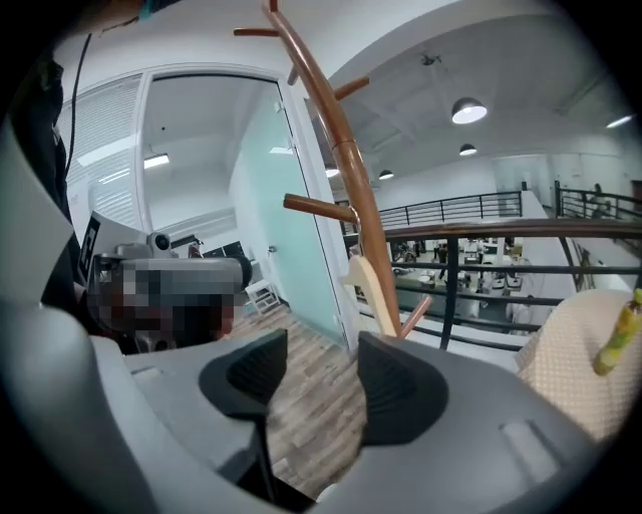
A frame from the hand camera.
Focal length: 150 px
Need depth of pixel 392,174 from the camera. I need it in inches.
204.6 in
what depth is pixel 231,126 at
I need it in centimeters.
208.0 cm
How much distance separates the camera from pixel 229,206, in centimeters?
322.7 cm
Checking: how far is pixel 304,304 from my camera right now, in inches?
64.7 in
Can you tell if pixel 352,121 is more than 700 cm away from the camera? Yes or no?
no
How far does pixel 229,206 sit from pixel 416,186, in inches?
258.9 in
